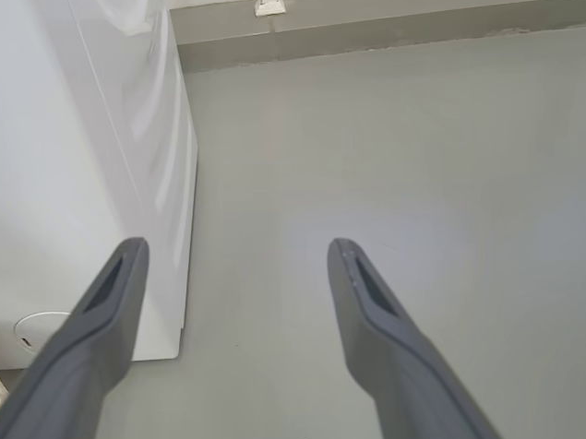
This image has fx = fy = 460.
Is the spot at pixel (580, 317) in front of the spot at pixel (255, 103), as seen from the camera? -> yes
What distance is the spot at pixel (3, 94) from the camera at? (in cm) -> 24.6 centimeters
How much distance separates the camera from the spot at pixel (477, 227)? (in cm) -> 63.7 centimeters
